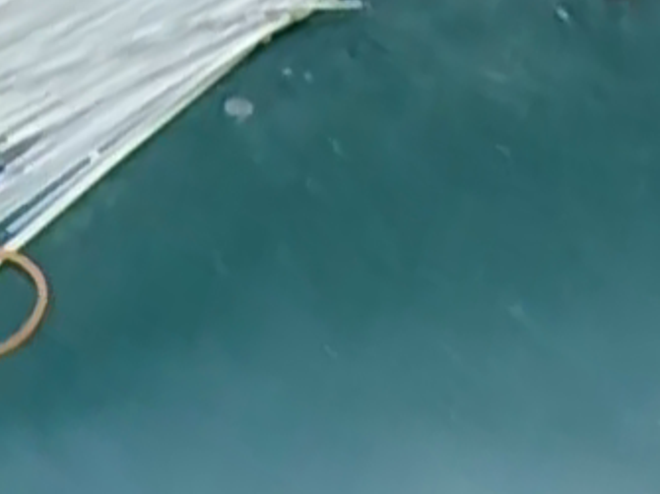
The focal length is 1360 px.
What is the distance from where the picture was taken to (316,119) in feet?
1.133

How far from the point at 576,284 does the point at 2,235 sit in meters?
0.135

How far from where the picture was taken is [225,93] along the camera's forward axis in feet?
1.153

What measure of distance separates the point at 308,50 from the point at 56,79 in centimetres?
6.7

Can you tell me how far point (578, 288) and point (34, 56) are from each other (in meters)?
0.154

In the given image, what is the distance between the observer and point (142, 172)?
0.336 meters

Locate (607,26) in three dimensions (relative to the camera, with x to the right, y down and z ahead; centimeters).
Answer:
(7.5, -5.9, 36.4)

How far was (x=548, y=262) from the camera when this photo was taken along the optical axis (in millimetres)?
311

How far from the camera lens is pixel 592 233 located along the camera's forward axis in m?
0.317

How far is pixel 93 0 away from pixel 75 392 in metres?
0.123

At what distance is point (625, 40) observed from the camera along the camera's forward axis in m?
0.358

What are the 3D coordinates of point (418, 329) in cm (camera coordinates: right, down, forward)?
(2.0, 1.8, 30.2)

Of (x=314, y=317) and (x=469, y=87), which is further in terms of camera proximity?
(x=469, y=87)

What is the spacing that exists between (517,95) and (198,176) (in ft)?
0.280

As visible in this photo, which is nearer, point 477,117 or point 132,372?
point 132,372

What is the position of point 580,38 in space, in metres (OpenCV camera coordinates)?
(0.067, -0.056, 0.363)

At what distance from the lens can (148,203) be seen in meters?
0.330

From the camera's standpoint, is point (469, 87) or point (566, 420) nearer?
point (566, 420)

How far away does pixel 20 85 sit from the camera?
34.9cm

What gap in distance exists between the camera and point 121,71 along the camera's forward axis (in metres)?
0.351
